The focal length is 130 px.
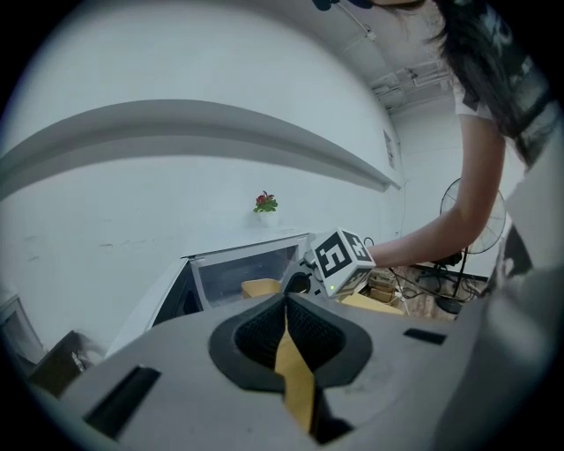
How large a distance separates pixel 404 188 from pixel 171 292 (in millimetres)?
3102

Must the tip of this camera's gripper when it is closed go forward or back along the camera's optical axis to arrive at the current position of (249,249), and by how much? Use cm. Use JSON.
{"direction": "forward", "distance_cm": 20.2}

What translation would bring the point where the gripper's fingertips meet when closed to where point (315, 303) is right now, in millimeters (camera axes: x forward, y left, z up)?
(-26, -14, -2)

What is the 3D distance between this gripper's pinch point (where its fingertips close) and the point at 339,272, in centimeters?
9.0

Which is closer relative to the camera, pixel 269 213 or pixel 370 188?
pixel 269 213

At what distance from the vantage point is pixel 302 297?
0.316 feet

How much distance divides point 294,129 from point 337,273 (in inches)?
28.10

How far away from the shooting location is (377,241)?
5.300 ft

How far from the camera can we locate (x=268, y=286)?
381mm

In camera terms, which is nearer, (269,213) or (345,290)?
(345,290)

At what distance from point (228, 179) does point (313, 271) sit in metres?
0.554

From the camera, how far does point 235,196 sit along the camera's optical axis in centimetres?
60.6

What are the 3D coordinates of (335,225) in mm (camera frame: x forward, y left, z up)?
(1037, -423, -9)

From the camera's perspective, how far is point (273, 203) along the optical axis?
1.947ft

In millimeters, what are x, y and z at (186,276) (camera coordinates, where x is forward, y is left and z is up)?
(189, 164, -87)

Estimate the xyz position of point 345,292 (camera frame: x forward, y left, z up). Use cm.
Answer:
(18.7, -10.0, -10.9)

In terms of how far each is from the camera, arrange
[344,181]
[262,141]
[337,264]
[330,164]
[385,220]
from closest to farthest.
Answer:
1. [337,264]
2. [262,141]
3. [330,164]
4. [344,181]
5. [385,220]

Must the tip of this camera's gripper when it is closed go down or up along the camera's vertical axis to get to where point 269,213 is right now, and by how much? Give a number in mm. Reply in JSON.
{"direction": "up", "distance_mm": 102}

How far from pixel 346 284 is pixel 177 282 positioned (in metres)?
0.236

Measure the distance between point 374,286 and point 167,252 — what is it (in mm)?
1991

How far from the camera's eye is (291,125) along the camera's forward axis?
57.5 cm

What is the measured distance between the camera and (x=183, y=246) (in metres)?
0.492

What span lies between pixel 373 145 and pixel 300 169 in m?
1.037

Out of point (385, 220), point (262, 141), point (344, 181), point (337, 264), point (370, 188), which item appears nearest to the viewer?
point (337, 264)

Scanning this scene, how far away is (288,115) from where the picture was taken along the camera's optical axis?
21.80 inches

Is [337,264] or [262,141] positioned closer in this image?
[337,264]

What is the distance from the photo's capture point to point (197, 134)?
482mm
